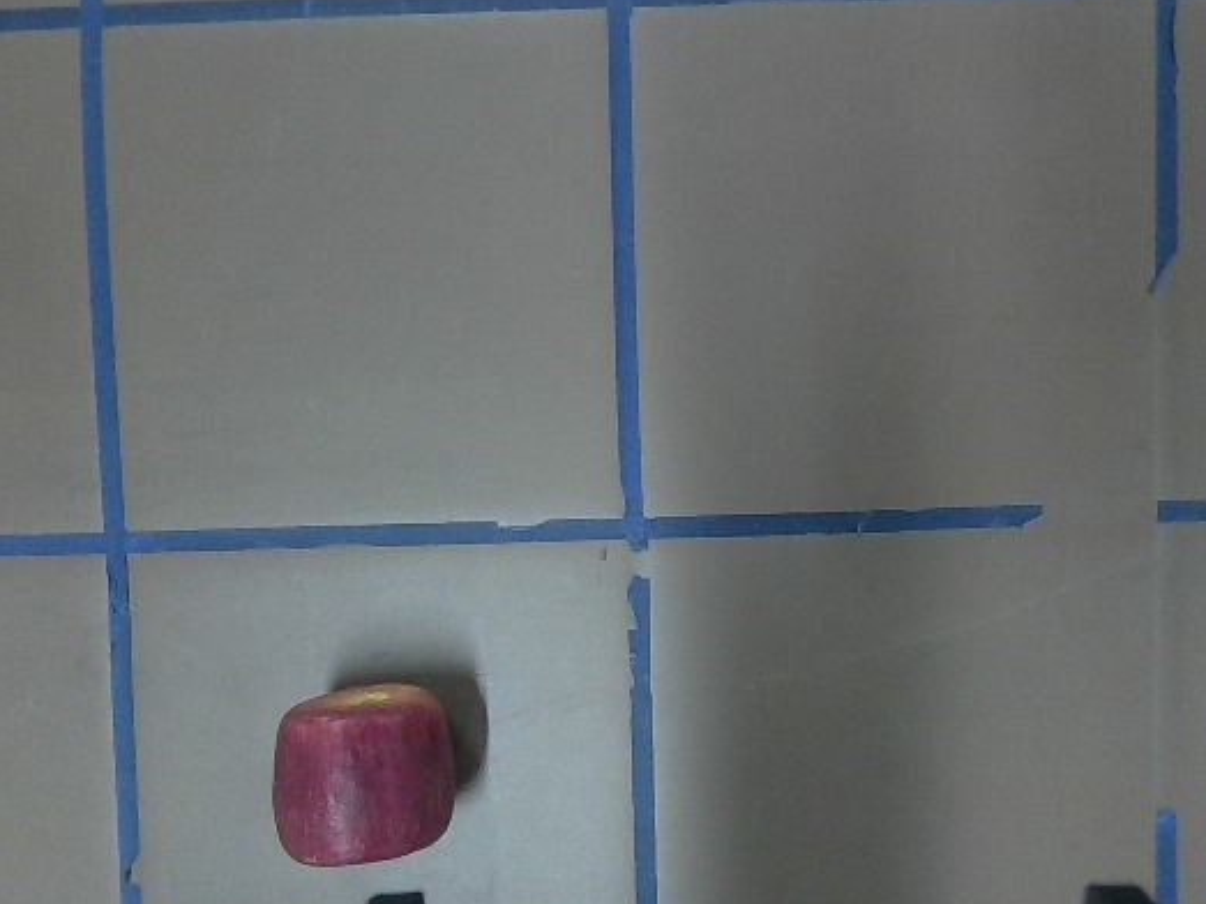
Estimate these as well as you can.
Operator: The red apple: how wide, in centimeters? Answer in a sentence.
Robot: Edge to edge, the red apple spans 7.3 cm.
